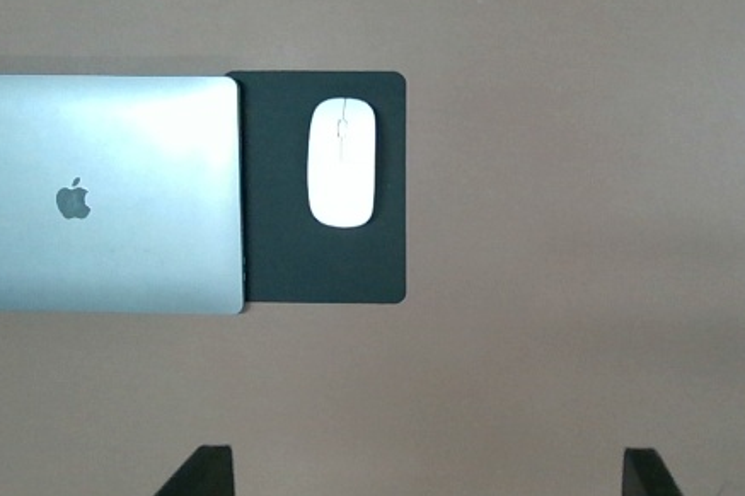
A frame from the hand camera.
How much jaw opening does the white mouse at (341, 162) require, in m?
~0.060 m.
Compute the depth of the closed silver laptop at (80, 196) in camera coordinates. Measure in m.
~0.583 m.
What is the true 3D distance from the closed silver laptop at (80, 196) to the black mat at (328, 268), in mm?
~227 mm.
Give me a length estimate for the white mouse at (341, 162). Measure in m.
~0.113 m.
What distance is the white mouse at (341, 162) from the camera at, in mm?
~576 mm.
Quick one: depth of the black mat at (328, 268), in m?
~0.600 m.
